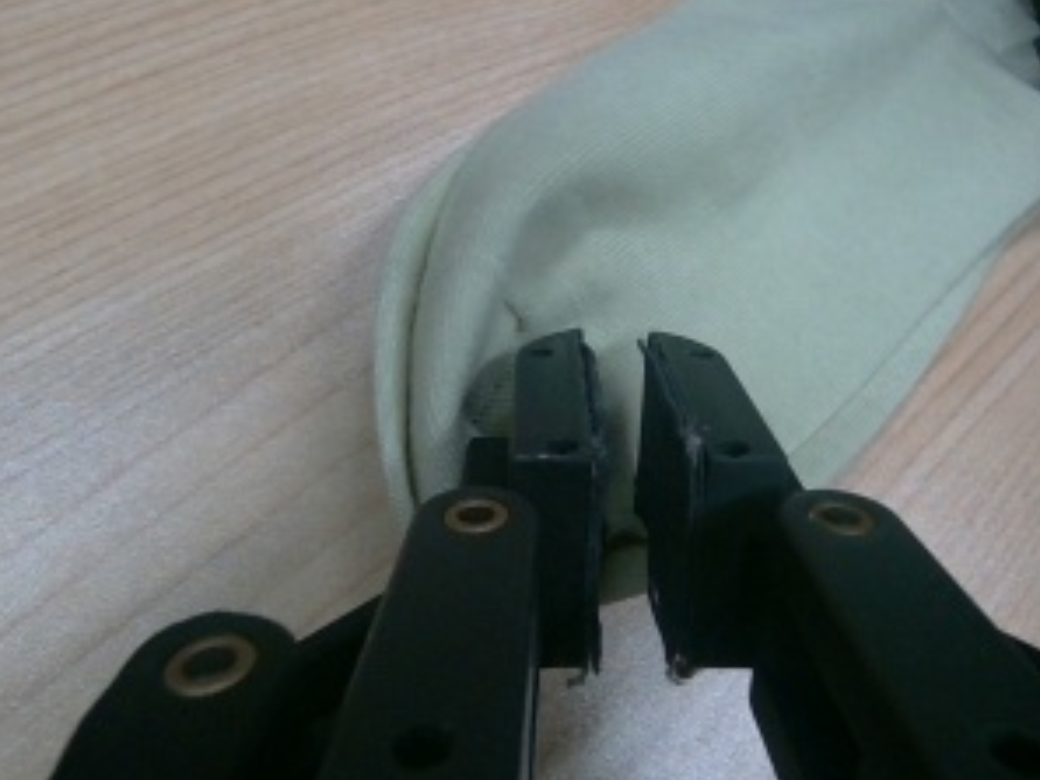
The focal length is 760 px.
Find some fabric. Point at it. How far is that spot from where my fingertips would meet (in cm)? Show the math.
Where the fingertips would meet: pixel (607, 425), depth ≈ 11.4 cm
Fabric: pixel (758, 190), depth ≈ 11.9 cm
Forward = object depth − fingertip depth = 11.9 − 11.4 = 0.5 cm
Right of the fingertips ≈ 2.4 cm
Down from the fingertips ≈ -3.6 cm
Straight-line distance = √(forward² + right² + down²) = √(0.5² + 2.4² + (-3.6)²) = 4.4 cm
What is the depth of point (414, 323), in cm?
10.1
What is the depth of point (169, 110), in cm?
12.1
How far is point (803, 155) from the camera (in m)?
0.125
